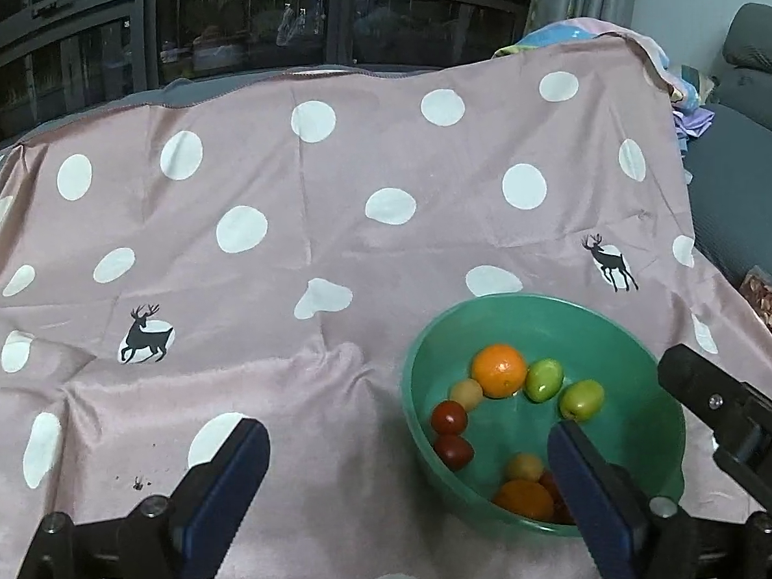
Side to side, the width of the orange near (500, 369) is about 41 mm.
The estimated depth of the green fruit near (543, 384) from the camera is 319 mm.
